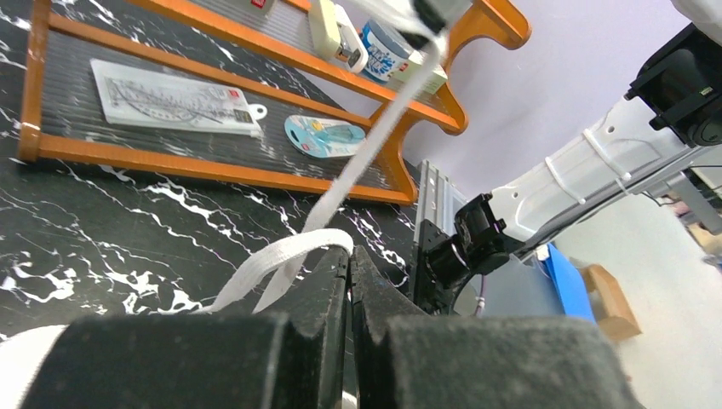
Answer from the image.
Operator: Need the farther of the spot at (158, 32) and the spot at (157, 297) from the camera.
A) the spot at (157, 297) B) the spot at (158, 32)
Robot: B
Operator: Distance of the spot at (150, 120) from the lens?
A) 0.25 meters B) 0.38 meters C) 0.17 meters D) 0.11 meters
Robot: B
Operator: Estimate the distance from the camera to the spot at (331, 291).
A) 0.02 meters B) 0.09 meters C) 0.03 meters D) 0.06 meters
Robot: B
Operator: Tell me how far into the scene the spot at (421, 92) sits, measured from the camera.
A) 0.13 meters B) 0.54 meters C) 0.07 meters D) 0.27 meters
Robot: B
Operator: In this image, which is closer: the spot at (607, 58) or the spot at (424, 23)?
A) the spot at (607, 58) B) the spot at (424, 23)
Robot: B
